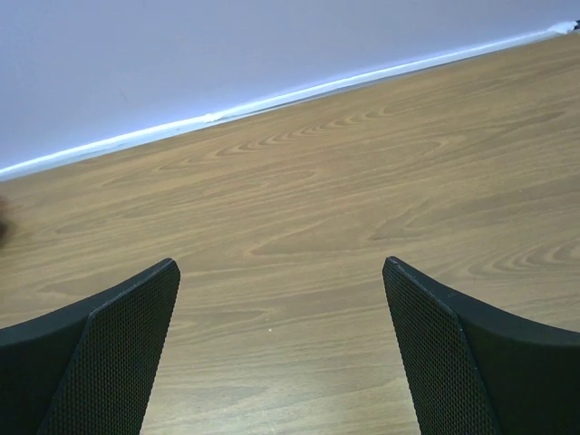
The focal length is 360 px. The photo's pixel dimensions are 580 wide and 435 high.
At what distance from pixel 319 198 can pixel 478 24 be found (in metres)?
0.322

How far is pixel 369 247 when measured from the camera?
1.216ft

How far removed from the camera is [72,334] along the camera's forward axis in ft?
0.263

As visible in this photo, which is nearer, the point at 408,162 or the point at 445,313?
the point at 445,313

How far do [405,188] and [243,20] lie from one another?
29.7 cm

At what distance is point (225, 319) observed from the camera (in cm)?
37.1

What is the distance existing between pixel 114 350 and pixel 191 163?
1.450 ft

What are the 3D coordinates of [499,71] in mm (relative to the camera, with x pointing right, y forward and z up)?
(266, 452, 190)

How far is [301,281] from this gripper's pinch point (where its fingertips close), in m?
0.226

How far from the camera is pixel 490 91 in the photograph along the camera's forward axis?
0.438 metres

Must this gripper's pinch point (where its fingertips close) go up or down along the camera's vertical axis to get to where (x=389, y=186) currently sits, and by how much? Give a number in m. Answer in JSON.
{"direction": "up", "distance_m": 0.057}

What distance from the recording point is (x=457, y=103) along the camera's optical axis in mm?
442

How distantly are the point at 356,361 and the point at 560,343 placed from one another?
0.910 feet

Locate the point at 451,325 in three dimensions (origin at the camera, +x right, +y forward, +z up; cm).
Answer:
(3.9, 8.6, -2.6)

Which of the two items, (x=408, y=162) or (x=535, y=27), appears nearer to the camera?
(x=408, y=162)

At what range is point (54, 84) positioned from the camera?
517 mm

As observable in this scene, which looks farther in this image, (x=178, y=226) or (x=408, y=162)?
(x=178, y=226)

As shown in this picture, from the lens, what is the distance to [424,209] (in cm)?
37.7

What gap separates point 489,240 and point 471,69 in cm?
25.7

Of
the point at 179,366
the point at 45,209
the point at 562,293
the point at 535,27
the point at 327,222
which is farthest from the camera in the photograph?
the point at 45,209

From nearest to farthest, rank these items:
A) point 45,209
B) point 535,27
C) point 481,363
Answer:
point 481,363 → point 535,27 → point 45,209

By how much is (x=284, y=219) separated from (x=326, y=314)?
0.124 meters

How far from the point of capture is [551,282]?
30.7 centimetres

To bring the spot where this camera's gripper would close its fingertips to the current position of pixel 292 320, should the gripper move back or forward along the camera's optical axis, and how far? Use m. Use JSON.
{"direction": "forward", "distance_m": 0.202}

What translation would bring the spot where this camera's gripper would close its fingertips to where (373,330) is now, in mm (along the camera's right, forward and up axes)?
(81, 176, -82)

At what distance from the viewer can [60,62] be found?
19.26 inches

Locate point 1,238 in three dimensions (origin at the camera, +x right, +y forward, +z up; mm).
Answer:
(-447, 540, -30)
